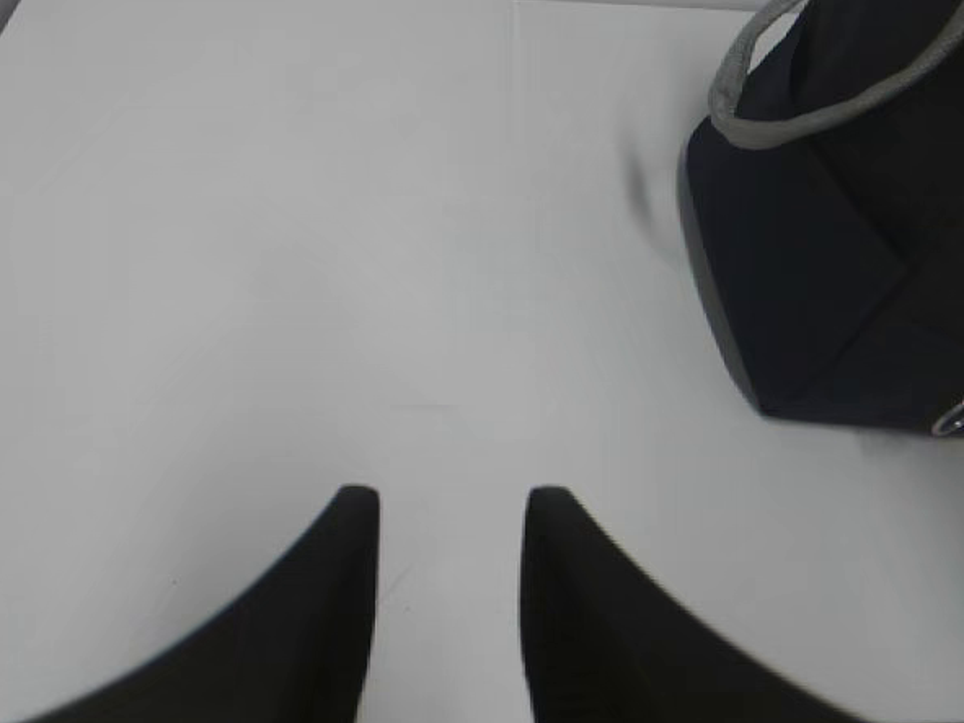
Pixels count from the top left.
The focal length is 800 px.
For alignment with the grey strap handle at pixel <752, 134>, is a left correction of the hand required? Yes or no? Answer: No.
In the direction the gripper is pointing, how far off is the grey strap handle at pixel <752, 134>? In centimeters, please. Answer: 31.6 cm.
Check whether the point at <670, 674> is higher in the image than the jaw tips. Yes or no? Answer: No.
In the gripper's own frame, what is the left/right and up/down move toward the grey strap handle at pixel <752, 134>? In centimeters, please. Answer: 15.1 cm to the right, 2.9 cm up.
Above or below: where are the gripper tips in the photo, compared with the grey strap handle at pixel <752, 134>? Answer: Below.
